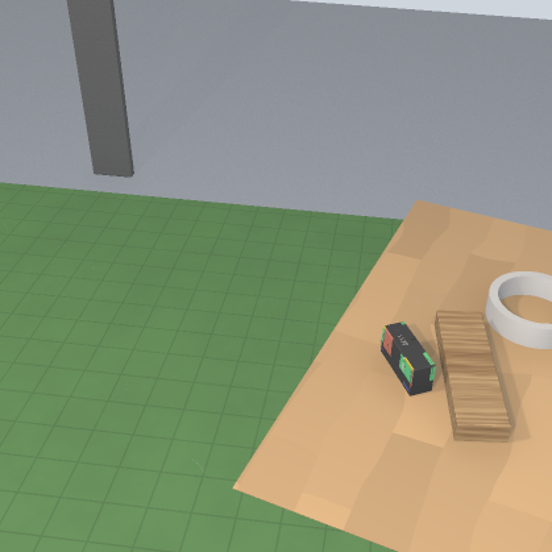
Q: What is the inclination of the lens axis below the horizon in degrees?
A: 36°
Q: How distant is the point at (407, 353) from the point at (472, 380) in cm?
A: 5.8 centimetres
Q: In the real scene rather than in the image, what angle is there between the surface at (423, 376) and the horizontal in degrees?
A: 89°
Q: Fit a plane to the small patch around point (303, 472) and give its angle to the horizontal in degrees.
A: 0°
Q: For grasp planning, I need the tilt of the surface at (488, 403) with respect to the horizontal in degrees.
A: 0°
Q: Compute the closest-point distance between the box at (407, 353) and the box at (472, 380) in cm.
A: 1.2 centimetres
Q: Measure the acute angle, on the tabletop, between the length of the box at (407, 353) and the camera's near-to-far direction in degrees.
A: 17°
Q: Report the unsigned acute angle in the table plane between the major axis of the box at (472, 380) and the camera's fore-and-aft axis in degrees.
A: 4°
